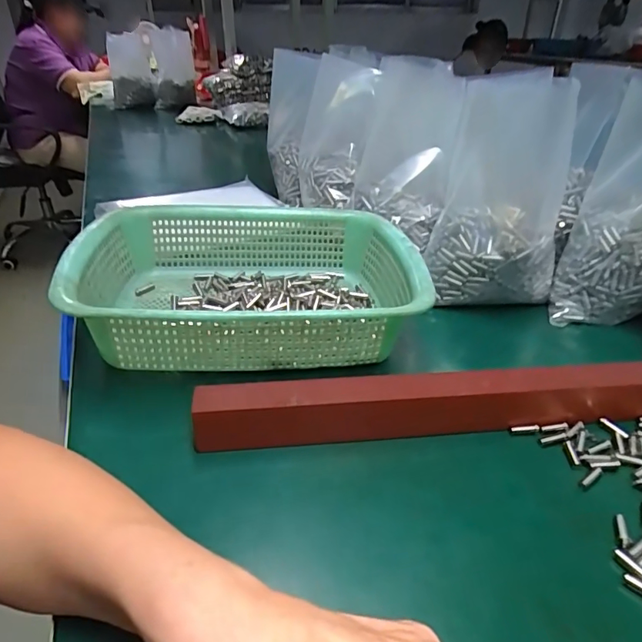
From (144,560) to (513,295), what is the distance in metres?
0.43

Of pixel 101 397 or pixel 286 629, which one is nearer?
pixel 286 629

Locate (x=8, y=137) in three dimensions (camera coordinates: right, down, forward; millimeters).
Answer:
(-1252, -734, 1892)

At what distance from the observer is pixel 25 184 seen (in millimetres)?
2091

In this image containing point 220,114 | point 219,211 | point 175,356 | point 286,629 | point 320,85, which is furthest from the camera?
point 220,114

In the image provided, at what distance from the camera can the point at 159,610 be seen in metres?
0.17

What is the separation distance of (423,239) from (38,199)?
221.6 cm

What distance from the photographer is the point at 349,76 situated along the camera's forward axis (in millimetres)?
640

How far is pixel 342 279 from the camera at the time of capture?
53.4cm

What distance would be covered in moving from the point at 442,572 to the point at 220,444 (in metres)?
0.16

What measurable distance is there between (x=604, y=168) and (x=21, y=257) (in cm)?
254.1

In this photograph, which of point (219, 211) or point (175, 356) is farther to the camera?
point (219, 211)

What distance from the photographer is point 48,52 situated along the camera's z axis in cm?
173.8

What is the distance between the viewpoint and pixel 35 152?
1.94m

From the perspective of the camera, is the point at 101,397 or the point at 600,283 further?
the point at 600,283

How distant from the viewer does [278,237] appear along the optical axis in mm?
528

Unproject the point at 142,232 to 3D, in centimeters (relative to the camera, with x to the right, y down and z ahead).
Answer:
(-18.6, -9.3, 49.3)

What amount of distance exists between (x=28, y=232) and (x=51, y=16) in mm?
980

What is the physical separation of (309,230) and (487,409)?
0.923ft

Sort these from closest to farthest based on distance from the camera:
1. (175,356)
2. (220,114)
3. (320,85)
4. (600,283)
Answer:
(175,356)
(600,283)
(320,85)
(220,114)

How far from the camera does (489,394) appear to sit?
1.084 ft

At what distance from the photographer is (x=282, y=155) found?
750 millimetres

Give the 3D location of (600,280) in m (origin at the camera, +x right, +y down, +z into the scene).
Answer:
(0.271, -0.039, 0.460)
